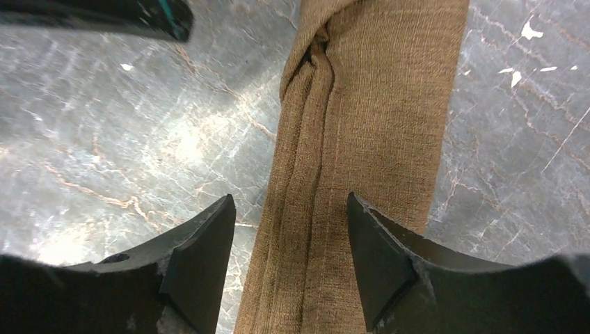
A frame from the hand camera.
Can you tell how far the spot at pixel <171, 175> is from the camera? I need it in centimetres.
18.1 cm

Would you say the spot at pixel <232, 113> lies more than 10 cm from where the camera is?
Yes

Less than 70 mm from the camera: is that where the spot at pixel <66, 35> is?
No

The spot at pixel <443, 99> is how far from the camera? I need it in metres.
0.149 m

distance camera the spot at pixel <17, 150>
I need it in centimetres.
18.5 cm

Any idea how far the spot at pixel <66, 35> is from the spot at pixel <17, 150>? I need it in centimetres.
7.8 cm

